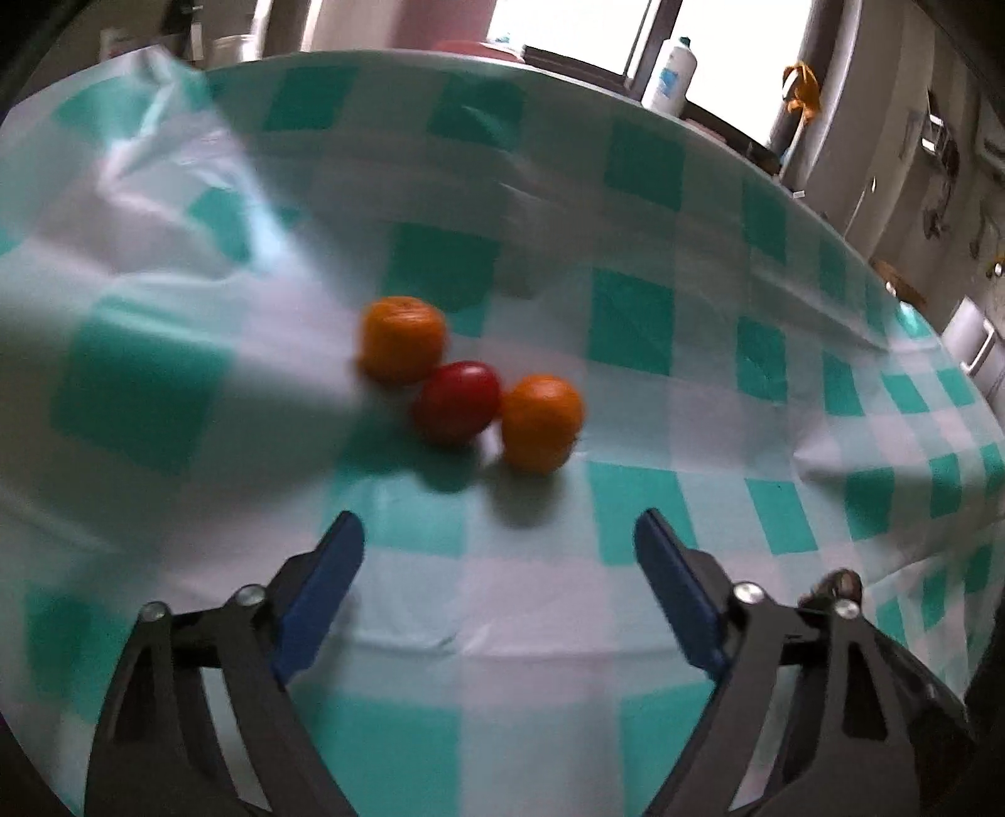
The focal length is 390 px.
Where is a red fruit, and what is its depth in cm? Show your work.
Position in the image: (456, 401)
Edge pixels: (423, 436), (492, 367)
Span in pixels = √((492 - 423)² + (436 - 367)²) = 98 px
Physical span ≈ 4.1 cm
Distance from the camera = focal length × physical span / span in pixels = 390 × 4.1 / 98 = 16.3 cm
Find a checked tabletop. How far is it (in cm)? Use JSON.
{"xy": [690, 328], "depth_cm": 22.0}
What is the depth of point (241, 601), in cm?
6.1
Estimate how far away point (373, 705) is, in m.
0.09
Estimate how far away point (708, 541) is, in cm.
16.8
